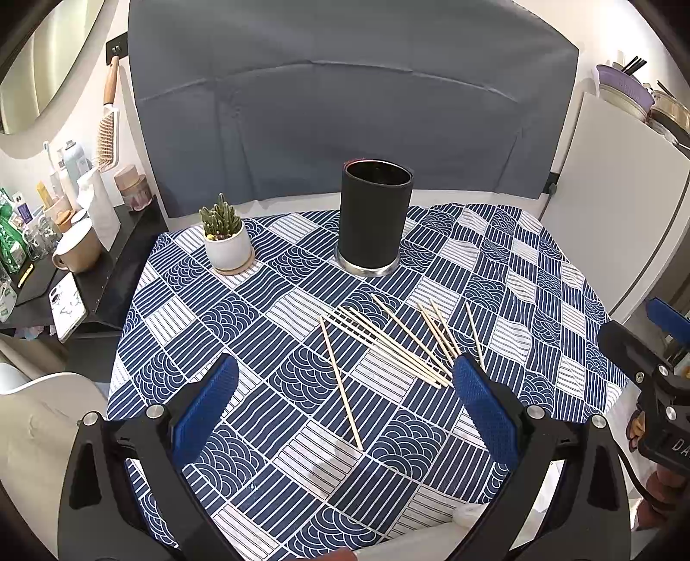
<question>width of the tall black cylindrical holder at (374, 216) more than 200 mm?
A: No
B: Yes</question>
<answer>A</answer>
<question>I'm trying to figure out the layout here. Is the tall black cylindrical holder at (374, 216) on the left or the right of the white pot at (226, 242) in the photo?
A: right
B: left</question>
<answer>A</answer>
